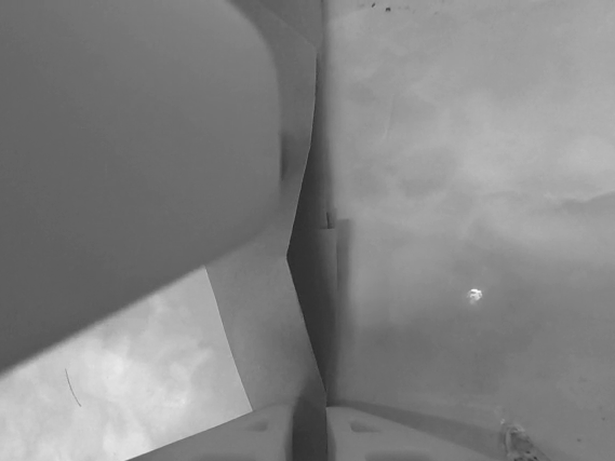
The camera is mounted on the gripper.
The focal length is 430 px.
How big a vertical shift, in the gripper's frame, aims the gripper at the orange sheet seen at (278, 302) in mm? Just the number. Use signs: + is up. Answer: 20
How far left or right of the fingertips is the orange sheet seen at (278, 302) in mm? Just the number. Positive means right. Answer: -8
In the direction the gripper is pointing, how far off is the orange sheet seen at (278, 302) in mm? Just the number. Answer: 18
